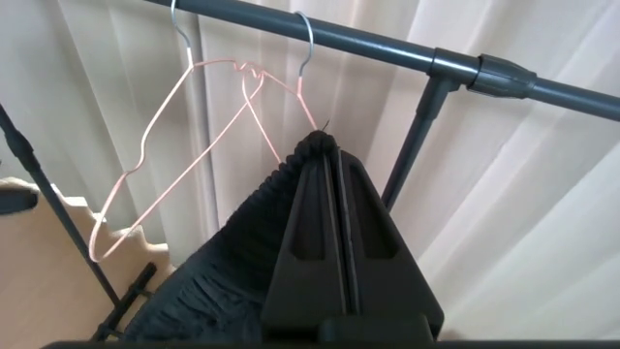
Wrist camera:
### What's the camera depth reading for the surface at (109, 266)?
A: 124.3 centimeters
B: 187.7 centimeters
A

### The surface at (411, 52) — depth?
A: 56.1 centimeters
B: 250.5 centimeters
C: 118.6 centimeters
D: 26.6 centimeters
D

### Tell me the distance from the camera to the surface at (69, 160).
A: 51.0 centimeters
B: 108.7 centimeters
B

